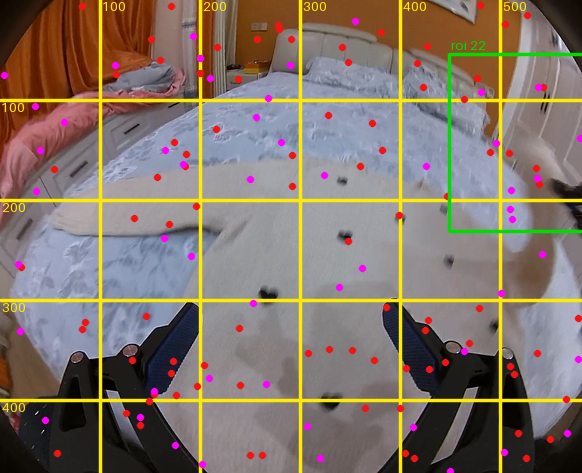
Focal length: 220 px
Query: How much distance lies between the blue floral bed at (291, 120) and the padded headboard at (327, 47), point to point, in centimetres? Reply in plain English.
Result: Between the blue floral bed at (291, 120) and the padded headboard at (327, 47), the distance is 124.1 cm.
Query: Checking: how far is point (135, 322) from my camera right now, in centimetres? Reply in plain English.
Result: The depth of point (135, 322) is 20.1 cm.
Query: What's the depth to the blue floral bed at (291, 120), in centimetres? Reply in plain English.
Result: The blue floral bed at (291, 120) lies at roughly 61.2 cm from the camera.
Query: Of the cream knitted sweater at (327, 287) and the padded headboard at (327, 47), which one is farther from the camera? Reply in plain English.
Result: Of the padded headboard at (327, 47) and the cream knitted sweater at (327, 287), the one farther from the camera is the padded headboard.
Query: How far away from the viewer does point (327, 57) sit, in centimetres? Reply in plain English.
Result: The distance between the lens and point (327, 57) is 124.5 cm.
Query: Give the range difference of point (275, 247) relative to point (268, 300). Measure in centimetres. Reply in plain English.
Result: Behind point (268, 300), at a greater camera distance, sits point (275, 247), by 4.8 cm.
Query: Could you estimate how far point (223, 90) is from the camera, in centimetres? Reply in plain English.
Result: From the viewpoint of this photo, point (223, 90) is 155.0 cm away.
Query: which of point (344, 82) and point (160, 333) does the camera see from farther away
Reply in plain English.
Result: Of the two, point (344, 82) and point (160, 333), the farther is point (344, 82).
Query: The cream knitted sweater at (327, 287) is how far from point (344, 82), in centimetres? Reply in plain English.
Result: distance from point (344, 82) to the cream knitted sweater at (327, 287) is roughly 138.0 cm
